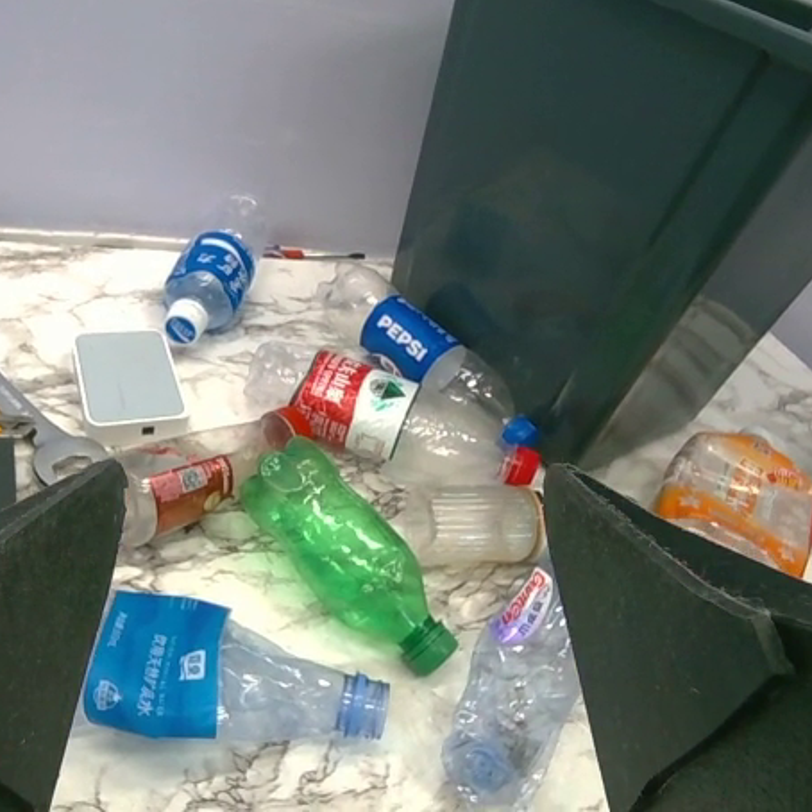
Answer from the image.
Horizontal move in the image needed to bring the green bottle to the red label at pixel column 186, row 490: left.
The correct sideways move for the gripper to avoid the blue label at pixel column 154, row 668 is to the right.
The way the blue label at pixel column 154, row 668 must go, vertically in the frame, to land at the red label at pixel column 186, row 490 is up.
